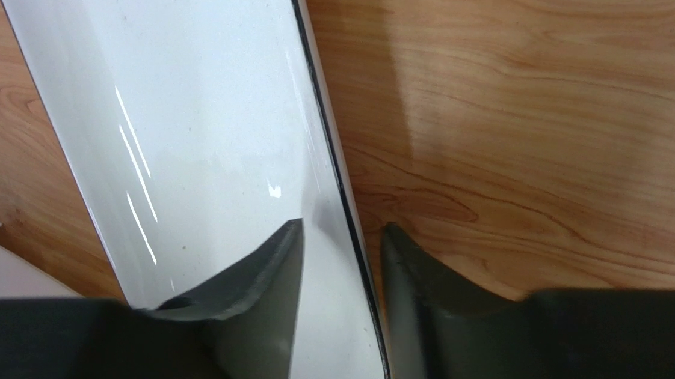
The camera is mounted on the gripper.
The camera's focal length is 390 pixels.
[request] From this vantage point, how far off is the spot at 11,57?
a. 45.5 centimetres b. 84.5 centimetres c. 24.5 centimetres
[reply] c
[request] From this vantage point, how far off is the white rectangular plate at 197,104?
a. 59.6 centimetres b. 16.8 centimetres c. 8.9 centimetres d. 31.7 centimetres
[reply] b
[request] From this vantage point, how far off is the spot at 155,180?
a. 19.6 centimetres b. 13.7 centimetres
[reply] a
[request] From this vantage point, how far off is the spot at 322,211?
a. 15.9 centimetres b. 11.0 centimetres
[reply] a
